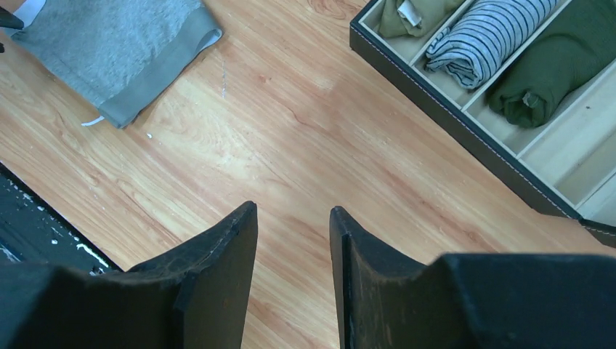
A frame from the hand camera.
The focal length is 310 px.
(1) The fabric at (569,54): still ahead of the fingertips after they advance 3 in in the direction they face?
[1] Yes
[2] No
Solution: 1
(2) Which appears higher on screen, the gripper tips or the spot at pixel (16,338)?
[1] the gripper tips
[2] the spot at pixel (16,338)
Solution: 1
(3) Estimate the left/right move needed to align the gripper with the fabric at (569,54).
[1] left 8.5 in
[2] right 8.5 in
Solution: 2
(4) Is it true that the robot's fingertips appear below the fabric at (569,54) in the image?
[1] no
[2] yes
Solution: 2
